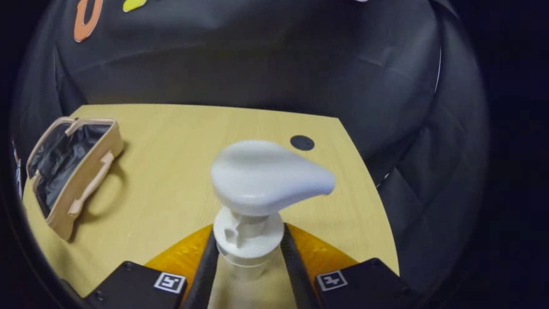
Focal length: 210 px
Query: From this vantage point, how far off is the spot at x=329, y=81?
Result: Approx. 0.466 m
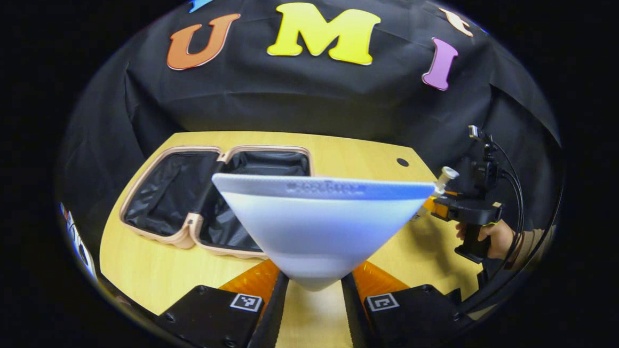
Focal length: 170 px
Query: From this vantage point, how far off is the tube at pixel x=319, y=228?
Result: Approx. 0.055 m
